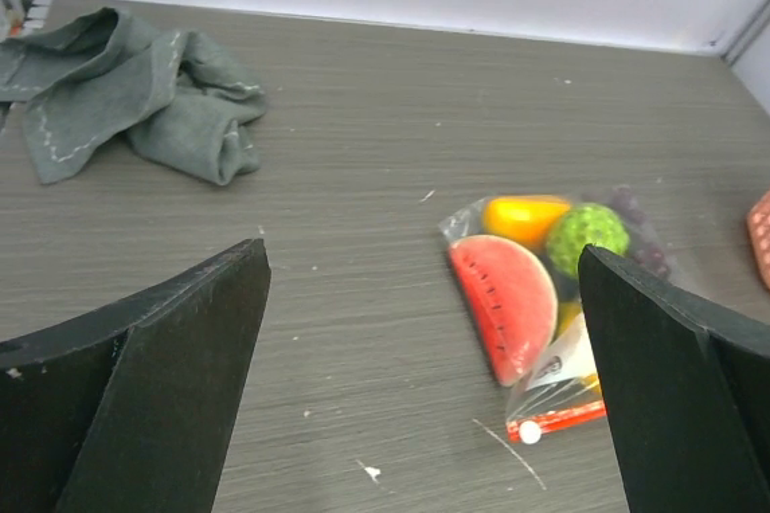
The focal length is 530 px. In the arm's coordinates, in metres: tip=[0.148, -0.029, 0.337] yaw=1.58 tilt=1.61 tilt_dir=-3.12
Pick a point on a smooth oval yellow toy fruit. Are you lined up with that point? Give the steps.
Smooth oval yellow toy fruit: at (520, 218)
Where the gripper would land if lowered vertically: (316, 498)
Offset right in the picture ≈ 0.161 m
Offset up in the picture ≈ 0.248 m
Picture right, in the arm's axes = (cos(yaw), sin(yaw)) = (cos(1.58), sin(1.58)) = (-0.009, 1.000)
Picture up, in the arm's axes = (-sin(yaw), cos(yaw)) = (-1.000, -0.009)
Move = offset right · picture right + offset up · picture up = 0.161 · (-0.009, 1.000) + 0.248 · (-1.000, -0.009) = (-0.249, 0.159) m
Target = tip + move = (0.148, -0.029) + (-0.249, 0.159) = (-0.101, 0.130) m
Distance to move = √((-0.249)² + 0.159²) = 0.295 m
Lined up (within 0.02 m)? 0.295 ≥ 0.02, so no
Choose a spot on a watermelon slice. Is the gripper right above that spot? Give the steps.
Watermelon slice: at (505, 284)
Where the gripper would land if lowered vertically: (316, 498)
Offset right in the picture ≈ 0.147 m
Offset up in the picture ≈ 0.180 m
Picture right, in the arm's axes = (cos(yaw), sin(yaw)) = (cos(1.58), sin(1.58)) = (-0.009, 1.000)
Picture up, in the arm's axes = (-sin(yaw), cos(yaw)) = (-1.000, -0.009)
Move = offset right · picture right + offset up · picture up = 0.147 · (-0.009, 1.000) + 0.180 · (-1.000, -0.009) = (-0.181, 0.145) m
Target = tip + move = (0.148, -0.029) + (-0.181, 0.145) = (-0.033, 0.116) m
Distance to move = √((-0.181)² + 0.145²) = 0.232 m
Lined up (within 0.02 m)? 0.232 ≥ 0.02, so no
